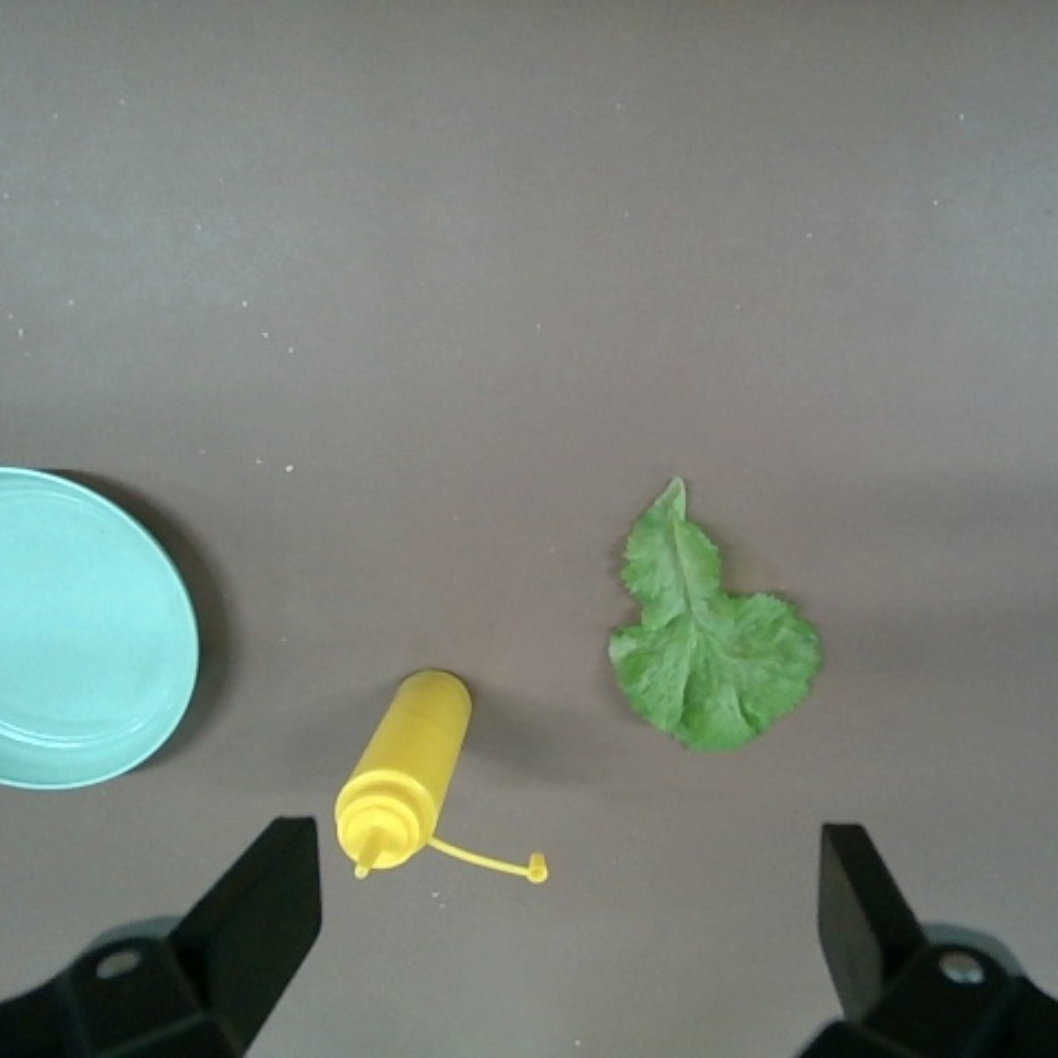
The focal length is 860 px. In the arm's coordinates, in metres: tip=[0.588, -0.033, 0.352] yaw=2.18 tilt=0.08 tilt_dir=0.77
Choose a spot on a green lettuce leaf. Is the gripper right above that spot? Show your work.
Green lettuce leaf: at (713, 662)
Spot straight below the gripper: (601, 516)
Offset right in the picture: about 0.066 m
Offset up in the picture: about -0.090 m
Picture right, in the arm's axes = (cos(yaw), sin(yaw)) = (cos(2.18), sin(2.18)) = (-0.572, 0.820)
Picture up, in the arm's axes = (-sin(yaw), cos(yaw)) = (-0.820, -0.572)
Move = offset right * picture right + offset up * picture up = 0.066 * (-0.572, 0.820) + (-0.090) * (-0.820, -0.572) = (0.036, 0.106) m
New position = tip + move = (0.588, -0.033) + (0.036, 0.106) = (0.624, 0.073) m
Distance to move = sqrt(0.036^2 + 0.106^2) = 0.112 m
Lined up (within 0.02 m)? 0.112 >= 0.02, so no
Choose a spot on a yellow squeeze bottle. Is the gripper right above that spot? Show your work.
Yellow squeeze bottle: at (395, 792)
Spot straight below the gripper: (601, 516)
Offset right in the picture: about -0.094 m
Offset up in the picture: about -0.098 m
Picture right, in the arm's axes = (cos(yaw), sin(yaw)) = (cos(2.18), sin(2.18)) = (-0.572, 0.820)
Picture up, in the arm's axes = (-sin(yaw), cos(yaw)) = (-0.820, -0.572)
Move = offset right * picture right + offset up * picture up = -0.094 * (-0.572, 0.820) + (-0.098) * (-0.820, -0.572) = (0.134, -0.021) m
New position = tip + move = (0.588, -0.033) + (0.134, -0.021) = (0.722, -0.054) m
Distance to move = sqrt(0.134^2 + (-0.021)^2) = 0.136 m
Lined up (within 0.02 m)? 0.136 >= 0.02, so no
